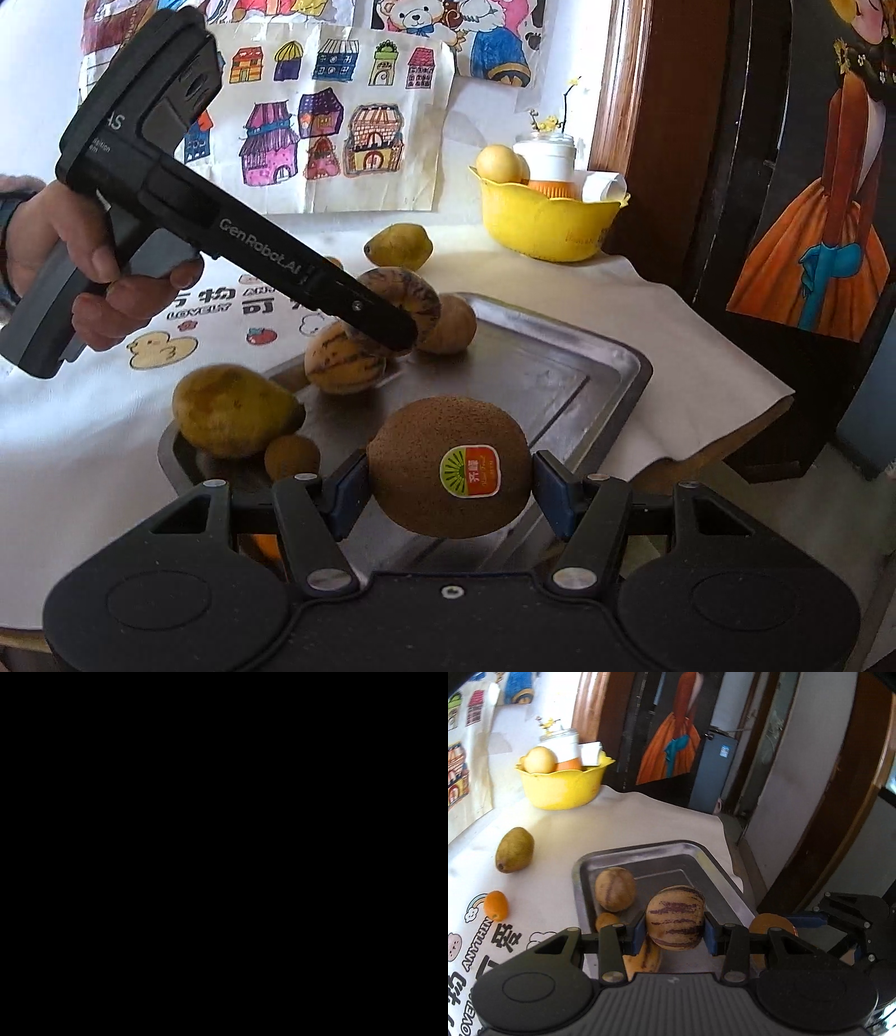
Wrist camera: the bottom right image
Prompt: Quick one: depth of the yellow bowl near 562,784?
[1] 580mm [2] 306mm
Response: 2

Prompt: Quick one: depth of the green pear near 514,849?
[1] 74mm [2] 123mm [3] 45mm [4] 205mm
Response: 4

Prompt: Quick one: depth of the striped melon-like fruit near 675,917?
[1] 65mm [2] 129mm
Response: 2

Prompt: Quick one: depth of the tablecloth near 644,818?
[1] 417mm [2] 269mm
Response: 1

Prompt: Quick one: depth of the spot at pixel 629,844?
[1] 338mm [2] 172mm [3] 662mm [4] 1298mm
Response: 1

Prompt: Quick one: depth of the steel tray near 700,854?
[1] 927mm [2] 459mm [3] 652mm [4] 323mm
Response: 4

